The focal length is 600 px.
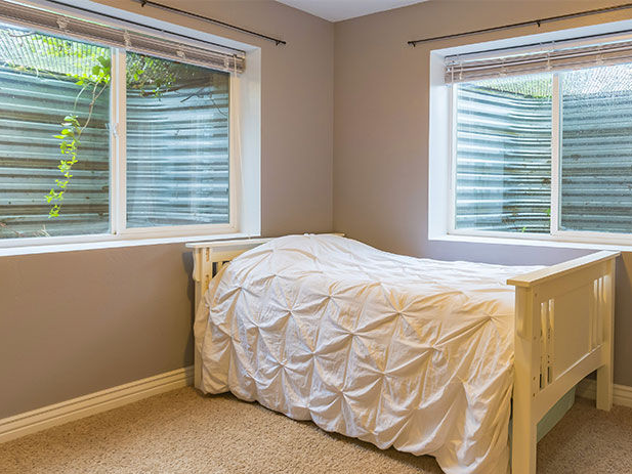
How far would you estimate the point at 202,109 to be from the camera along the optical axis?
3256mm

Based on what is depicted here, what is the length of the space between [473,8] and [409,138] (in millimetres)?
765

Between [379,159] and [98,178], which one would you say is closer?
[98,178]

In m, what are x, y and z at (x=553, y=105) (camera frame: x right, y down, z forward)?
(1.25, -0.69, 3.14)

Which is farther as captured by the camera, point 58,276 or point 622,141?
point 622,141

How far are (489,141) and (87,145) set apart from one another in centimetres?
215

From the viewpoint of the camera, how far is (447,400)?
203 cm

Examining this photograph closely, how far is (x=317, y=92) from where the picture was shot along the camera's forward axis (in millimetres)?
3664

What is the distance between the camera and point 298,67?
352 centimetres

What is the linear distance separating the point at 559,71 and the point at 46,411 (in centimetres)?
291

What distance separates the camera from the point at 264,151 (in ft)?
11.0

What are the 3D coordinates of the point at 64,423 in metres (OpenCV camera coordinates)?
(-1.07, 0.79, 2.55)

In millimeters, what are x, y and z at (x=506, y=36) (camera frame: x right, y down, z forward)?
(973, -1025, 3040)

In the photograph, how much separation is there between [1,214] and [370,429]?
1735 mm

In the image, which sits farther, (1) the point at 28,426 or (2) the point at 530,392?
(1) the point at 28,426

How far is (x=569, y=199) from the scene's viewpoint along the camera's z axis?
10.3ft

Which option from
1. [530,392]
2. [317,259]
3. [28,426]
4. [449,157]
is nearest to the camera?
[530,392]

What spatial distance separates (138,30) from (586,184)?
2.34 m

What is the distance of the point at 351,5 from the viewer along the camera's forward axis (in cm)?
342

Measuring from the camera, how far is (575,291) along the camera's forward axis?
2.29m

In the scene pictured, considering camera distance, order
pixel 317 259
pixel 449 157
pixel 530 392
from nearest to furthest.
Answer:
pixel 530 392
pixel 317 259
pixel 449 157

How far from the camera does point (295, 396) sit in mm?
2546

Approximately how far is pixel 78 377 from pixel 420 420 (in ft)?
4.87
